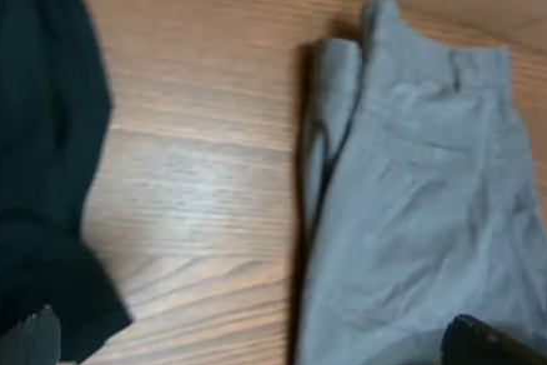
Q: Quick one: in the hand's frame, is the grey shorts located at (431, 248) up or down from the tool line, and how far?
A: You'd move 15.1 cm down.
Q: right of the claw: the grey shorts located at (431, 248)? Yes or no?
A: yes
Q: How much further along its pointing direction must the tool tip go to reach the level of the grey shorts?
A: The grey shorts: 24.9 cm.
